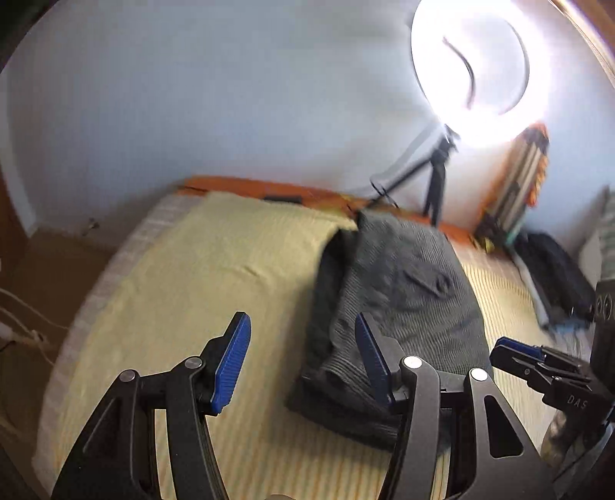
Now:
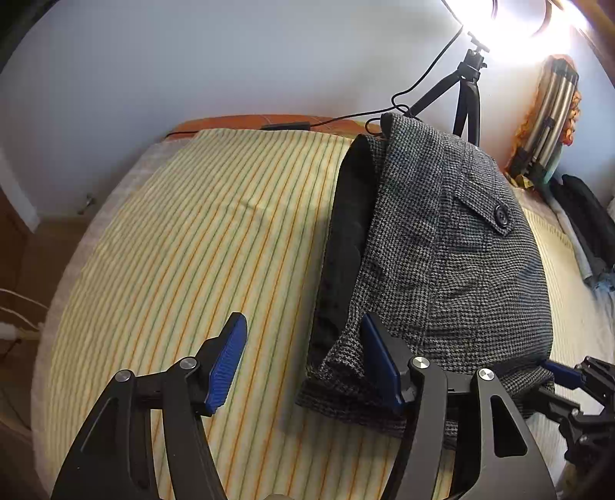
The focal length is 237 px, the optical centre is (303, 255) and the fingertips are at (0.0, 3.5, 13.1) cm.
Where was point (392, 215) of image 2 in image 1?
[355, 288]
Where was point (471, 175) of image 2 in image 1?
[420, 255]
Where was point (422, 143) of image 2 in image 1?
[382, 234]
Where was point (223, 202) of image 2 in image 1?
[231, 264]
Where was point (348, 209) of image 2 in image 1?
[325, 285]
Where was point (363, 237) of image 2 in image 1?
[334, 303]
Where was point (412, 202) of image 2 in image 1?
[371, 278]
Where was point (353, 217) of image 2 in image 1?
[329, 287]
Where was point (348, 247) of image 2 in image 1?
[324, 309]
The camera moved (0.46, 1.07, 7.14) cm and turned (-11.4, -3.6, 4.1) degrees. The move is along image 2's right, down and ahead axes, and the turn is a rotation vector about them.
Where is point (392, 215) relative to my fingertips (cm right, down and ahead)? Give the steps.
In image 1: (355, 288)
Lens distortion: too large to triangulate
Depth by eye ≈ 14.4 cm
Right of the camera ≈ 5.7 cm
Down from the camera ≈ -2.6 cm
Offset = (right, down, depth) - fingertips = (5.7, -2.6, 14.4) - (0.0, 3.5, 13.1) = (5.7, -6.1, 1.3) cm
Between the fingers? no
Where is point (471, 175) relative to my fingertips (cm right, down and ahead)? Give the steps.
In image 1: (420, 255)
Lens distortion: too large to triangulate
Depth by eye ≈ 15.0 cm
Right of the camera ≈ 13.7 cm
Down from the camera ≈ -6.5 cm
Offset = (right, down, depth) - fingertips = (13.7, -6.5, 15.0) - (0.0, 3.5, 13.1) = (13.7, -10.0, 1.9) cm
Between the fingers? no
